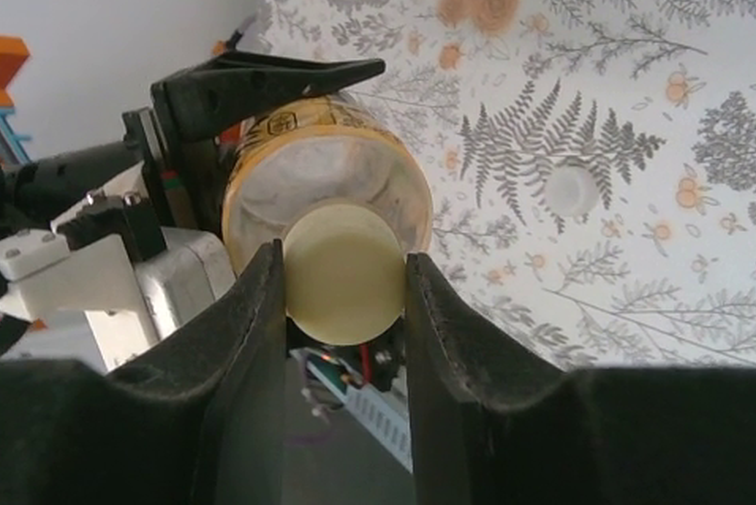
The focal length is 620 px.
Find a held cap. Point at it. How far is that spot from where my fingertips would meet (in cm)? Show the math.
Where the fingertips would meet: at (351, 259), depth ≈ 14.9 cm
Held cap: at (342, 273), depth ≈ 14.0 cm
Forward = object depth - fingertip depth = 14.0 - 14.9 = -0.9 cm
Right of the fingertips ≈ -0.2 cm
Down from the fingertips ≈ 0.2 cm
Distance = √(forward² + right² + down²) = √((-0.9)² + (-0.2)² + 0.2²) = 0.9 cm
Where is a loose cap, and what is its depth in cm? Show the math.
Location: (570, 186)
Edge pixels: (551, 172), (588, 209)
Size in the image = √((588 - 551)² + (209 - 172)²) = 52 px
True size ≈ 3.5 cm
Depth = focal length × true size / size in the image = 620 × 3.5 / 52 = 41.7 cm
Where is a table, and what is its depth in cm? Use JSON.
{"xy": [672, 40], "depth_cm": 35.0}
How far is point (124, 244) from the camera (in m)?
0.164
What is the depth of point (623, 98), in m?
0.374
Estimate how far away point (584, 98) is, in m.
0.395
